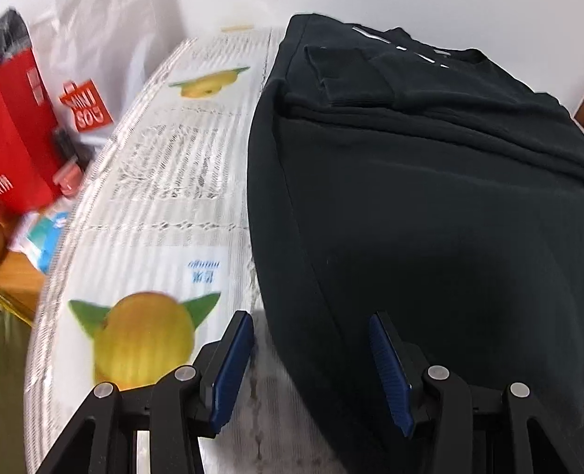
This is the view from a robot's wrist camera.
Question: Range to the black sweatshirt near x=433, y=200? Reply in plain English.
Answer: Around 158 millimetres.

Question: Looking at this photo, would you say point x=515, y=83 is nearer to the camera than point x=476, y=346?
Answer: No

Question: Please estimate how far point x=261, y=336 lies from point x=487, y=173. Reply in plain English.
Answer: Somewhere around 197 millimetres.

